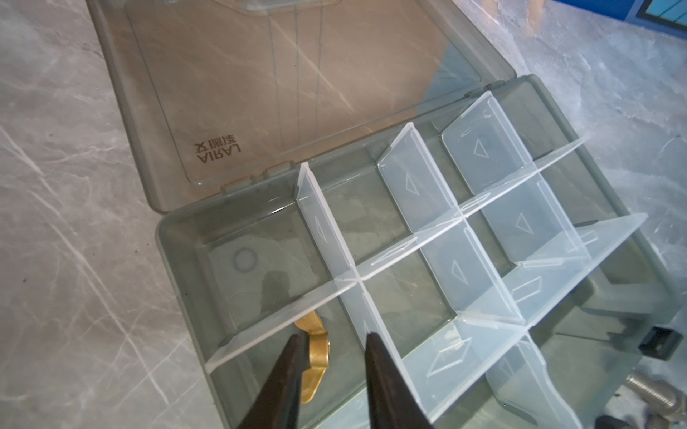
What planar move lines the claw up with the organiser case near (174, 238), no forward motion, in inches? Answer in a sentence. Adjust 3.0 in left and 0.9 in up.
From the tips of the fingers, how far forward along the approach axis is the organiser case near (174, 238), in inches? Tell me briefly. Looks like 1.5 in.
